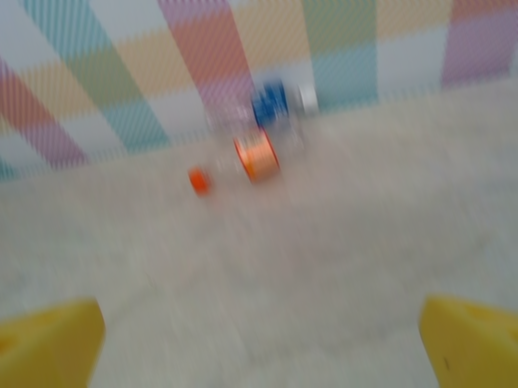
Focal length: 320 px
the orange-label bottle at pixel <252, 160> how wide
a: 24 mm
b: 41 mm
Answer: b
